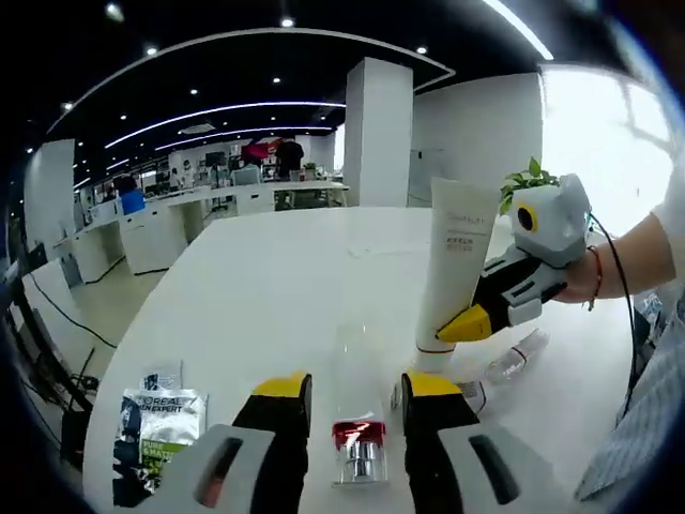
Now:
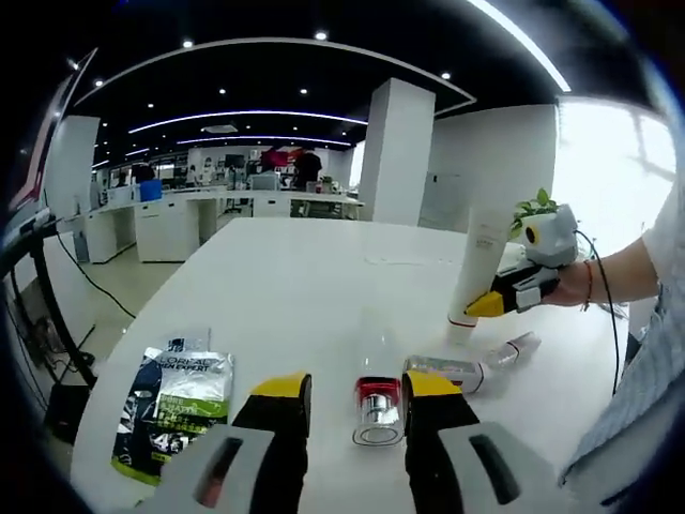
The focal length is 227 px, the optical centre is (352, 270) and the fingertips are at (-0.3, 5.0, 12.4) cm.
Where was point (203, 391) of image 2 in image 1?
[180, 434]
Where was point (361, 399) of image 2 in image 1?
[338, 447]
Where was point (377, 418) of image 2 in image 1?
[354, 470]
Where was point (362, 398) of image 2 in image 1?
[339, 446]
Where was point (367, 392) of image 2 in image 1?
[344, 439]
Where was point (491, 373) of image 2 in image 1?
[495, 390]
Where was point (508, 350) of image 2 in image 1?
[514, 358]
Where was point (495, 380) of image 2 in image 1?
[499, 398]
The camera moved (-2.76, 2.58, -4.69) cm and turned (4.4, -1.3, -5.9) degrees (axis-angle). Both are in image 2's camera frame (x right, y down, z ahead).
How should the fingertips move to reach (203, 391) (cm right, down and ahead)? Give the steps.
Match in image 1: (180, 434)
Lens distortion: too large to triangulate
Estimated depth ≈ 15.4 cm
Right of the camera ≈ -13.8 cm
Down from the camera ≈ 11.2 cm
Offset = (right, down, depth) - fingertips = (-13.8, 11.2, 15.4) - (-0.3, 5.0, 12.4) = (-13.5, 6.2, 3.0) cm
Would the fingertips close on that exact spot? no
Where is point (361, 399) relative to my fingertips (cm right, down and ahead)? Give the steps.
Match in image 1: (338, 447)
Lens distortion: too large to triangulate
Estimated depth ≈ 15.6 cm
Right of the camera ≈ 0.7 cm
Down from the camera ≈ 10.1 cm
Offset = (right, down, depth) - fingertips = (0.7, 10.1, 15.6) - (-0.3, 5.0, 12.4) = (1.0, 5.1, 3.2) cm
Would the fingertips close on that exact spot? no
